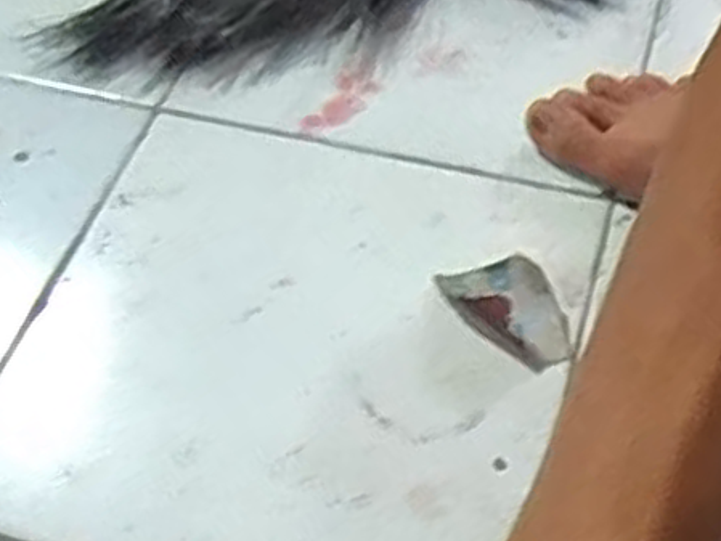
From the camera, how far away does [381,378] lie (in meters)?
0.557

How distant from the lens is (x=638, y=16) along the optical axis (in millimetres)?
737

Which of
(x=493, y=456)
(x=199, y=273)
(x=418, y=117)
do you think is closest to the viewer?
(x=493, y=456)

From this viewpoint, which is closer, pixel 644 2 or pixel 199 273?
pixel 199 273

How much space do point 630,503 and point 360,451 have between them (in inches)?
10.40

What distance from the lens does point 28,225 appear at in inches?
24.92

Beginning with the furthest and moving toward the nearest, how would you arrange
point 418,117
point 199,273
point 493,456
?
point 418,117 → point 199,273 → point 493,456

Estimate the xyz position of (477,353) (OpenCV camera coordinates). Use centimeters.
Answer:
(6.3, 4.5, 56.4)

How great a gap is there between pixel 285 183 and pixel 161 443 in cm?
18.9

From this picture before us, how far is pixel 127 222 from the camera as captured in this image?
62.5cm

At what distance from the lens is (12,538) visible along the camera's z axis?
0.504m

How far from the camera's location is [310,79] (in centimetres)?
70.0

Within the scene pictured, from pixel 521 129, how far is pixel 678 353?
0.381m

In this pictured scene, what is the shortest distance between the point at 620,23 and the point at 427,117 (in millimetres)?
163

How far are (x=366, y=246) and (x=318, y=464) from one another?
0.480 ft

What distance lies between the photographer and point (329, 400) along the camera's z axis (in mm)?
548

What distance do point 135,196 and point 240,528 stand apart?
0.765 ft

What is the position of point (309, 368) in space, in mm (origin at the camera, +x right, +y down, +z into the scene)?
(-28, 53, 561)

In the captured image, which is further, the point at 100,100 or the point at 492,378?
the point at 100,100

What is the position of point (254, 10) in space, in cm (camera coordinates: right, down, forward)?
(-7.3, -17.7, 71.9)

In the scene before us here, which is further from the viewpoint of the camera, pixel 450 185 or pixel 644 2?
pixel 644 2

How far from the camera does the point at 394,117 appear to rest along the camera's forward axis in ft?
2.229

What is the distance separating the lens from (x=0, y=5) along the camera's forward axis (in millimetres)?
746
